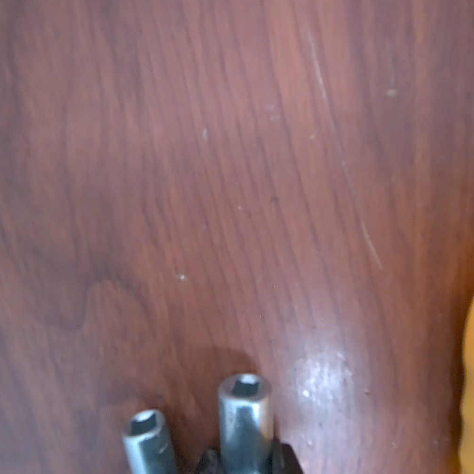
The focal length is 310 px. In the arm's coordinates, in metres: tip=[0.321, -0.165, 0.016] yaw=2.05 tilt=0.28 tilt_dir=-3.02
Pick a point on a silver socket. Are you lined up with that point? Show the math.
Silver socket: pixel (245, 412)
Spot straight below the gripper: (251, 449)
Gap right in the image ≈ -0.002 m
Gap up in the image ≈ 0.019 m
Image right, in the arm's axes = (cos(yaw), sin(yaw)) = (cos(2.05), sin(2.05)) = (-0.461, 0.887)
Image up, in the arm's axes = (-sin(yaw), cos(yaw)) = (-0.887, -0.461)
Move = gap right × image right + gap up × image up = -0.002 × (-0.461, 0.887) + 0.019 × (-0.887, -0.461) = (-0.016, -0.011) m
Target = tip + move = (0.321, -0.165) + (-0.016, -0.011) = (0.305, -0.176) m
Length of the move = √((-0.016)² + (-0.011)²) = 0.019 m
Lined up (within 0.02 m)? 0.019 < 0.02, so yes
